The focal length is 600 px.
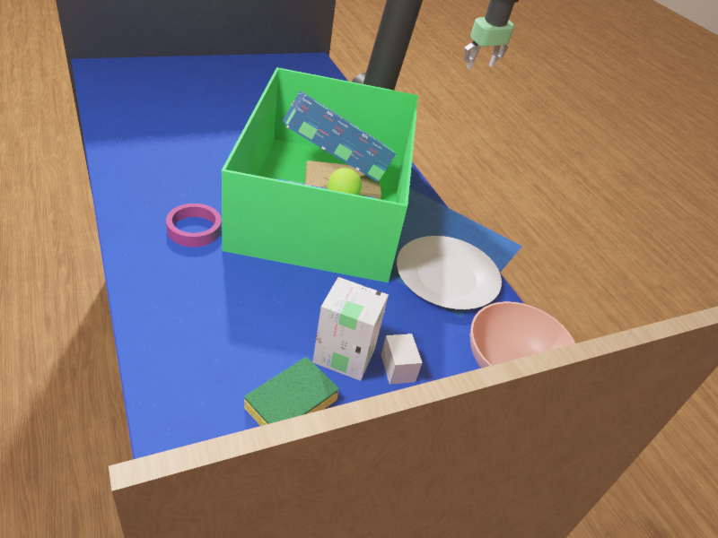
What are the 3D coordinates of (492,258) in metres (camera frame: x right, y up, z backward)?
(0.258, 0.020, -1.158)

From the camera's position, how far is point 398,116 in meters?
1.280

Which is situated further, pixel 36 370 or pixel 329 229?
pixel 36 370

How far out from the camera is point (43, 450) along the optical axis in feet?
5.088

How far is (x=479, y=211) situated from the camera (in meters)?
2.639

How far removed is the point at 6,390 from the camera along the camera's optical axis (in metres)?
1.661

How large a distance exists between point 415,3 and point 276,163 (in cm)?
42.8

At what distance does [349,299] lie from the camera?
84.3 centimetres

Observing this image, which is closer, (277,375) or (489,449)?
(489,449)

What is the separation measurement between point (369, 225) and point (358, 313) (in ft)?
0.683

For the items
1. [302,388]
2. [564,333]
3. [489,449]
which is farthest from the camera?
[564,333]

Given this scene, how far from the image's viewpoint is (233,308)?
3.171ft

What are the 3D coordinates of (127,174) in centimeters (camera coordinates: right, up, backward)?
(-45.7, 18.7, -118.3)

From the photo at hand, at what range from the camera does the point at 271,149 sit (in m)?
1.321

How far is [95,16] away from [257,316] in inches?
38.22

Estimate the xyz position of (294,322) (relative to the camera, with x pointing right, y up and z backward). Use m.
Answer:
(-0.103, -0.086, -0.963)

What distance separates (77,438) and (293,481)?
1.299m

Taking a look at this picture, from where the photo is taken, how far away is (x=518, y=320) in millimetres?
992

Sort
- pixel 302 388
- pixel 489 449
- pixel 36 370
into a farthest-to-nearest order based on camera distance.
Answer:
pixel 36 370 → pixel 302 388 → pixel 489 449

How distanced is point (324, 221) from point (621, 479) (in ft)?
4.301

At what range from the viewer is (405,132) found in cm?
130.3

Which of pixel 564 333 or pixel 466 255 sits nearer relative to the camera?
pixel 564 333

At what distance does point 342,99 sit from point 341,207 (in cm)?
39.9
